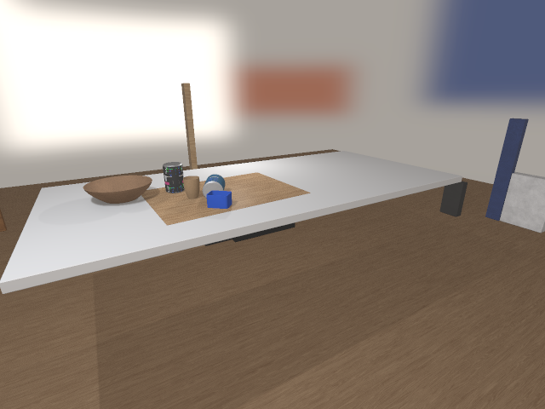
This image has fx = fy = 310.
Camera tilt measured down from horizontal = 20 deg
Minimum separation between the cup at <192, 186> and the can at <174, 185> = 2.3 inches
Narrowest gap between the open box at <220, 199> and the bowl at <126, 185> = 9.3 inches
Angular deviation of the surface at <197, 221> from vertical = 90 deg
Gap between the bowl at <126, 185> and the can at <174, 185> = 1.8 inches
